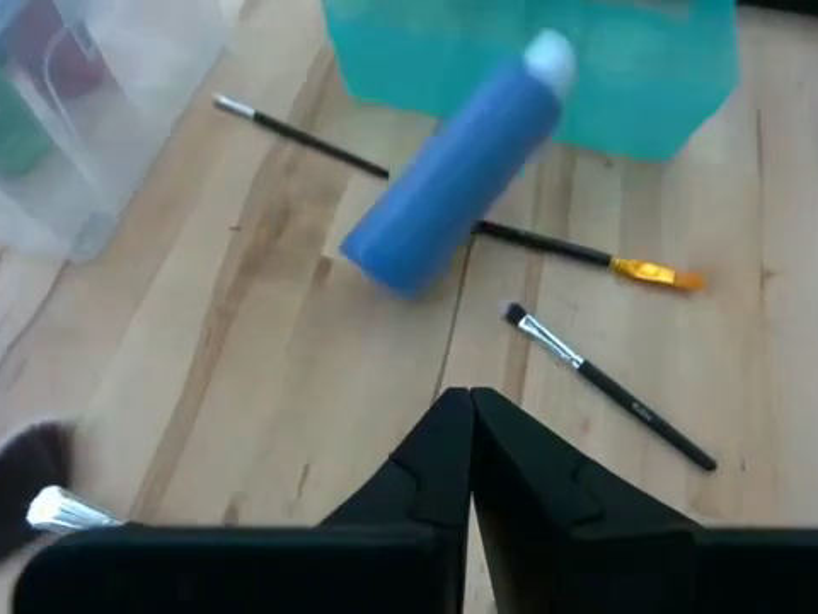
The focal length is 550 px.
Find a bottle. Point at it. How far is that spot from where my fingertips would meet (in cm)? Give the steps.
Where the fingertips would meet: pixel (471, 409), depth ≈ 11.0 cm
Bottle: pixel (406, 237), depth ≈ 28.0 cm
Forward = object depth − fingertip depth = 28.0 − 11.0 = 17.0 cm
Right of the fingertips ≈ -1.7 cm
Down from the fingertips ≈ -5.7 cm
Distance = √(forward² + right² + down²) = √(17.0² + (-1.7)² + (-5.7)²) = 18.0 cm
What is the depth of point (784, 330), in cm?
31.8
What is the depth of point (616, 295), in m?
0.33
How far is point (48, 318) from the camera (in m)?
0.30
